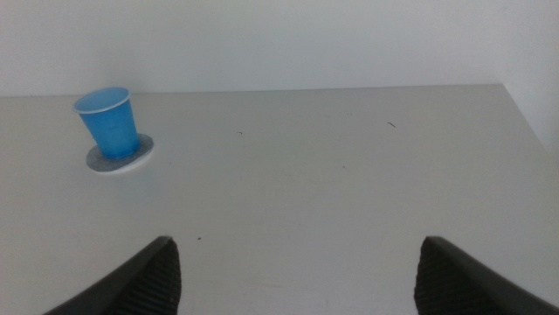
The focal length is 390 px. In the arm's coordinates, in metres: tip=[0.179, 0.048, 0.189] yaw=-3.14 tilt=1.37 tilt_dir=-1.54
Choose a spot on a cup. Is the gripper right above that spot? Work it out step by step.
Cup: pixel (103, 108)
Going straight down, the gripper lands: below the image
Gap right in the image ≈ -0.225 m
Gap up in the image ≈ 0.335 m
Image right, in the arm's axes = (cos(yaw), sin(yaw)) = (cos(-3.14), sin(-3.14)) = (-1.000, -0.002)
Image up, in the arm's axes = (-sin(yaw), cos(yaw)) = (0.002, -1.000)
Move = gap right × image right + gap up × image up = -0.225 × (-1.000, -0.002) + 0.335 × (0.002, -1.000) = (0.226, -0.335) m
Goal = tip + move = (0.179, 0.048) + (0.226, -0.335) = (0.405, -0.287) m
Length of the move = √(0.226² + (-0.335)²) = 0.404 m
Lined up (within 0.02 m)? 0.404 ≥ 0.02, so no
